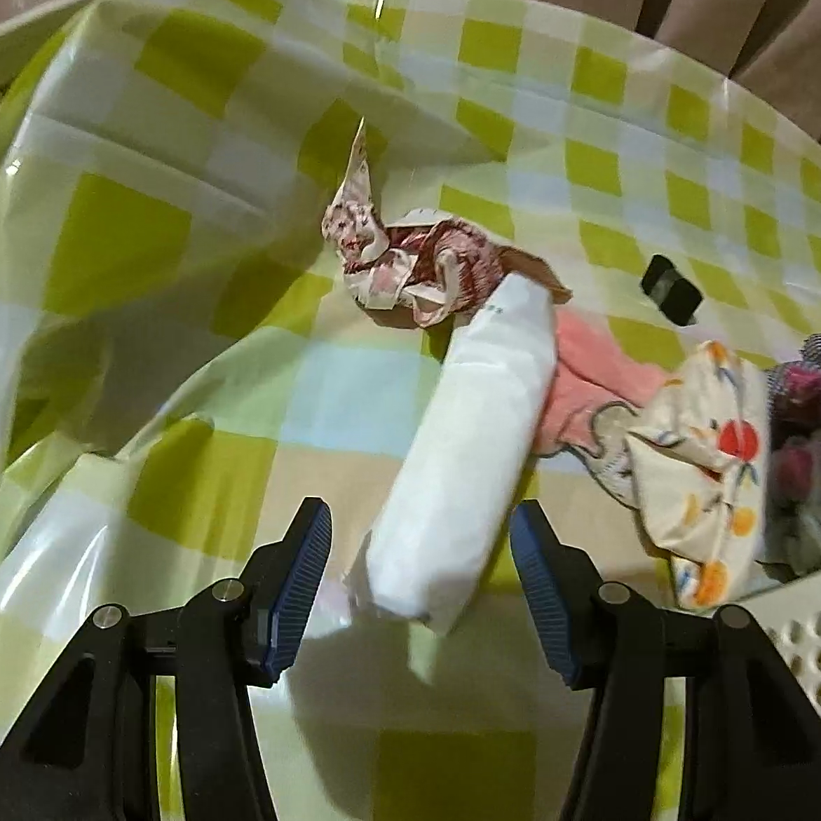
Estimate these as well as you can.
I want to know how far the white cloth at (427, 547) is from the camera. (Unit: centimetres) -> 13.2cm.
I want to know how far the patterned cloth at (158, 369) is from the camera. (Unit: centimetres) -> 16.9cm.
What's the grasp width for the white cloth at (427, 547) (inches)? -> 1.5in.
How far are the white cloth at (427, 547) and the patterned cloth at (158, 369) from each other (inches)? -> 5.5in.
